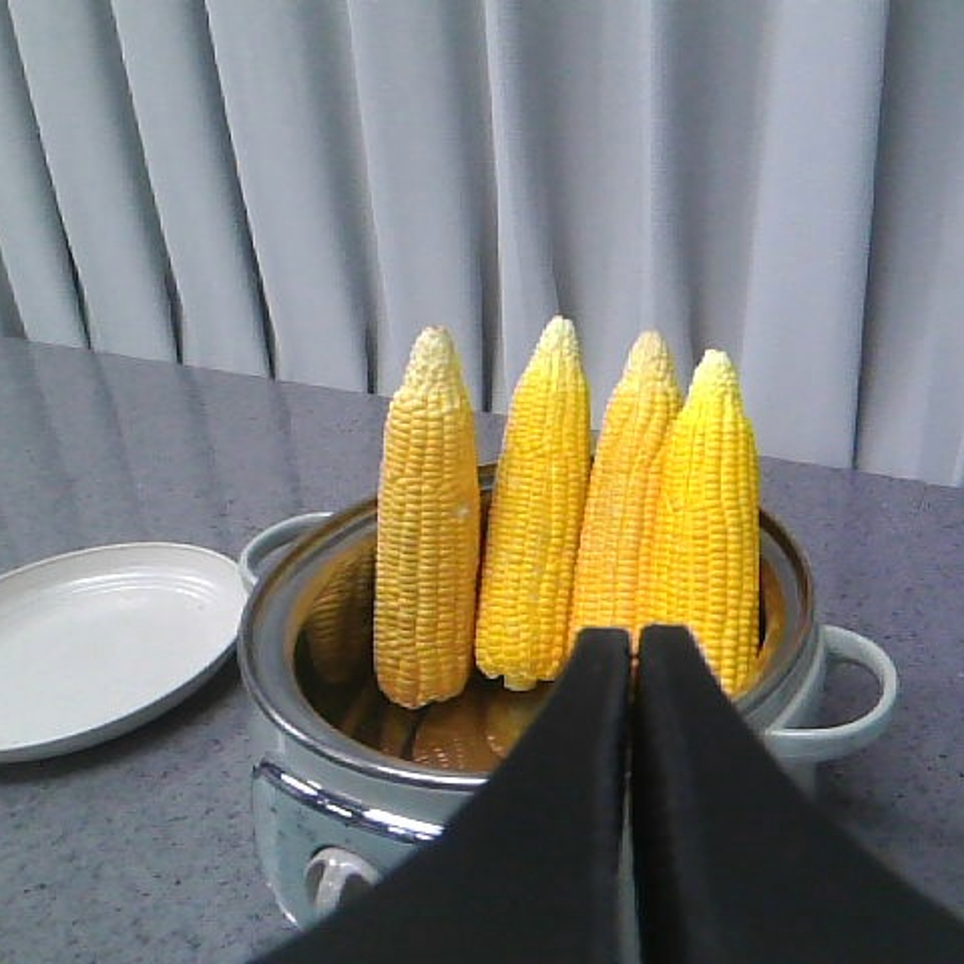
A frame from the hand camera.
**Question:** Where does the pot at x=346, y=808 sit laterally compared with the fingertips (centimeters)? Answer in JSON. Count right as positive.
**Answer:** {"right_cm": -9.4}

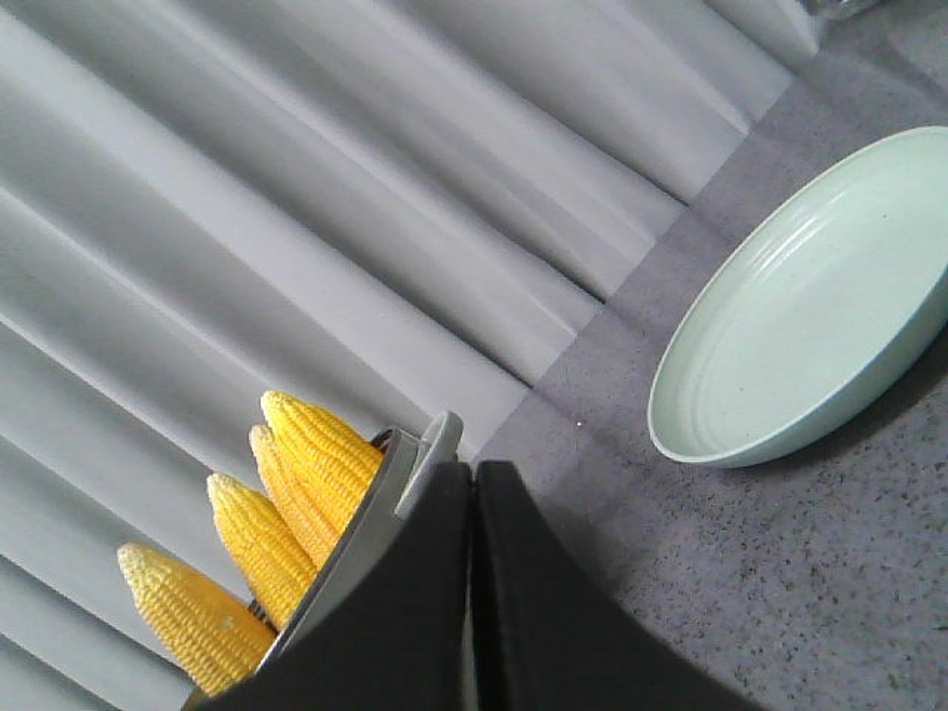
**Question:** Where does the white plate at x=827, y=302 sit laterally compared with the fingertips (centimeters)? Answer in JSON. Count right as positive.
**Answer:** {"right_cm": 18.0}

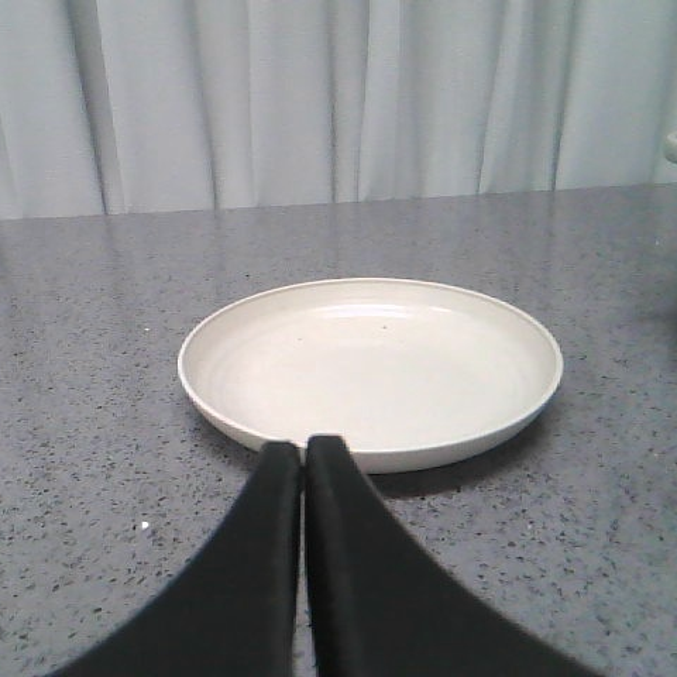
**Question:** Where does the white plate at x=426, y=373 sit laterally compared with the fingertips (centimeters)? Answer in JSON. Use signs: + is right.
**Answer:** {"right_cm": 7.5}

